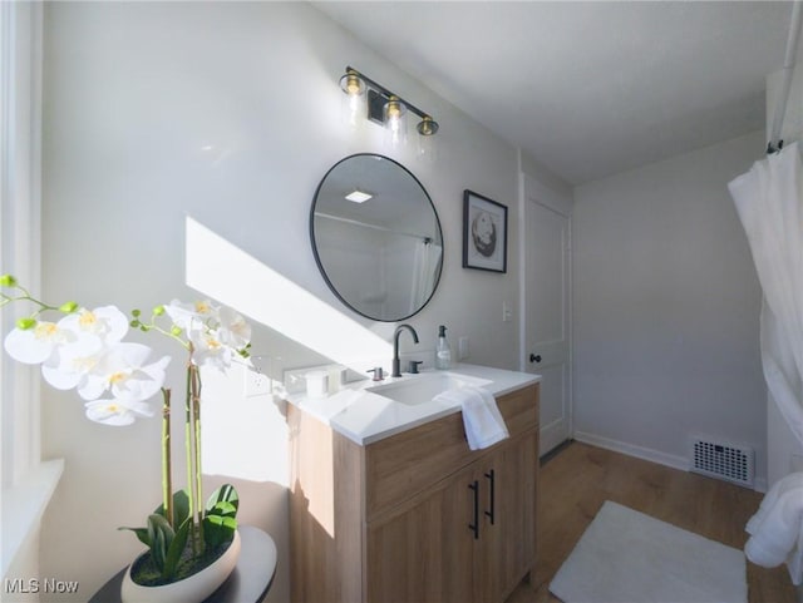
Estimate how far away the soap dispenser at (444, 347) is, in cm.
153.3
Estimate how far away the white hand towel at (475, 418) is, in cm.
99.5
